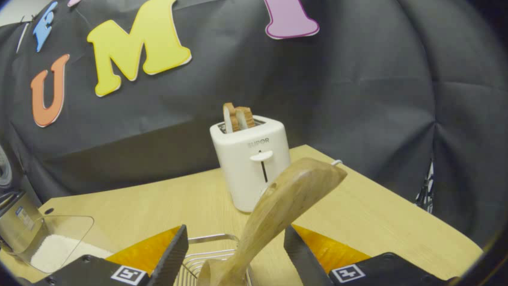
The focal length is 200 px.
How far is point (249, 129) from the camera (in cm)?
32.8
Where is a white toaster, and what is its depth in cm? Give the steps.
Pixel: (252, 149)
Endpoints: (222, 171), (288, 151)
Size in the image = sqrt((288 - 222)**2 + (171 - 151)**2) = 69 px
True size ~ 11.3 cm
Depth = focal length * true size / size in the image = 200 * 11.3 / 69 = 32.8 cm
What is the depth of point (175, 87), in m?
0.49
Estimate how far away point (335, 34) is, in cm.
38.5
